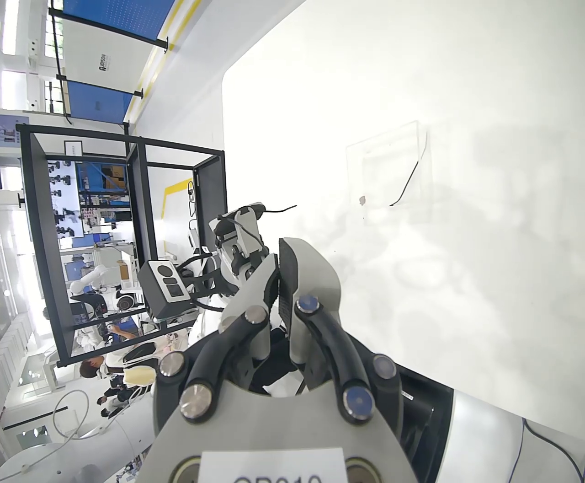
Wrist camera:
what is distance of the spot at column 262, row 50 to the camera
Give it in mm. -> 492 millimeters.
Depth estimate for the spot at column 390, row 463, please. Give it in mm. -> 47 millimeters.
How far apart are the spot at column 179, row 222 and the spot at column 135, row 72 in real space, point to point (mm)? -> 2990 millimeters.
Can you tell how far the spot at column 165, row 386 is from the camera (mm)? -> 63 millimeters.
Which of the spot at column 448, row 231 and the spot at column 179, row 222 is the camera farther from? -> The spot at column 179, row 222.
